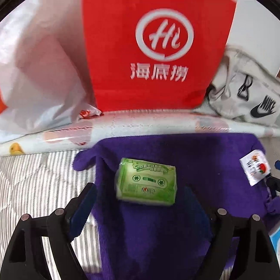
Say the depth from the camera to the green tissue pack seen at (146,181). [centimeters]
15.7

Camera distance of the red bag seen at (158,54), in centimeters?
16.8

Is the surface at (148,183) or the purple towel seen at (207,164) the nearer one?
surface at (148,183)

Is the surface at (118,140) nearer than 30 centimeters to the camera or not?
yep

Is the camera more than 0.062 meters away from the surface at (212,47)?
yep

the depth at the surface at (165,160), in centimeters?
19.2

